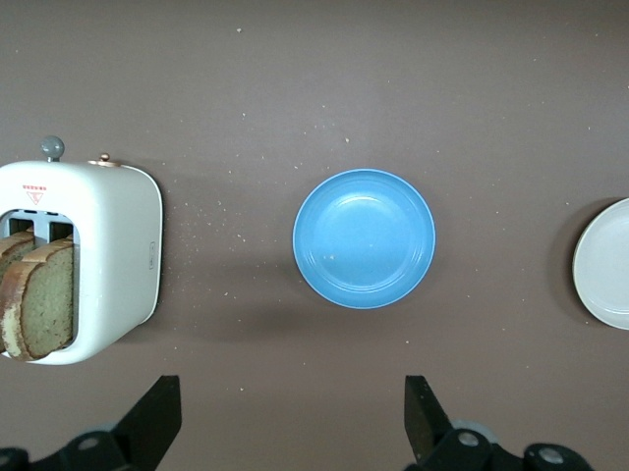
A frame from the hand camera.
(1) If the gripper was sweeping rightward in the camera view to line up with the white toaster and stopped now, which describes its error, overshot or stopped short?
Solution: overshot
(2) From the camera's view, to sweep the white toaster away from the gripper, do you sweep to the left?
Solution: yes
